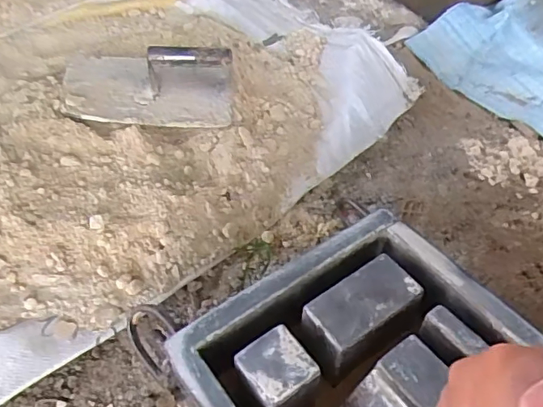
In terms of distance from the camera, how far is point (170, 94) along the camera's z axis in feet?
2.28

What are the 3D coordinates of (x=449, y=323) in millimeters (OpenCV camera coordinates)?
(144, 97, 420)

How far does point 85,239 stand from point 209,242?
5.28 inches

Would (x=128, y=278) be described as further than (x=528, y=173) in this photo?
No

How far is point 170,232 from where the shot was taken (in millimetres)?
578

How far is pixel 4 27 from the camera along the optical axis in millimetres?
793

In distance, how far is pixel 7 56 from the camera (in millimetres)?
737

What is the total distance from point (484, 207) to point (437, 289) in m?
0.26

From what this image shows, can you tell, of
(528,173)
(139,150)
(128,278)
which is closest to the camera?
(128,278)

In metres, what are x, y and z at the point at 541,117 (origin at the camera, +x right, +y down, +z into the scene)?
(0.418, -0.133, 0.805)

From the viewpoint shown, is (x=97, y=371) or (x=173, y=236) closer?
(x=97, y=371)

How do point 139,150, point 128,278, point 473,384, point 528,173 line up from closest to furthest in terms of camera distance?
point 473,384 → point 128,278 → point 139,150 → point 528,173

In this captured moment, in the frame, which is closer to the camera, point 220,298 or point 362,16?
point 220,298

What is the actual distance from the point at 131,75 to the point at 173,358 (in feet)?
1.48

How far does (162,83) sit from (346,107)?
0.855ft

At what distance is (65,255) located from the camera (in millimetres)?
553

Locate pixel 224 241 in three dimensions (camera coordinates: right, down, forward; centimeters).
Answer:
(-5.4, 4.3, 59.1)

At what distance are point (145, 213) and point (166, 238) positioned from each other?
3.8cm

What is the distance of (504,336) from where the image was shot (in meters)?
0.41

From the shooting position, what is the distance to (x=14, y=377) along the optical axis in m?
0.47

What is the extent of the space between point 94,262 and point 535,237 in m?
0.52

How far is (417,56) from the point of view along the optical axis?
885 millimetres

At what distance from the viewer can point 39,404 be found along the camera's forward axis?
0.47 meters
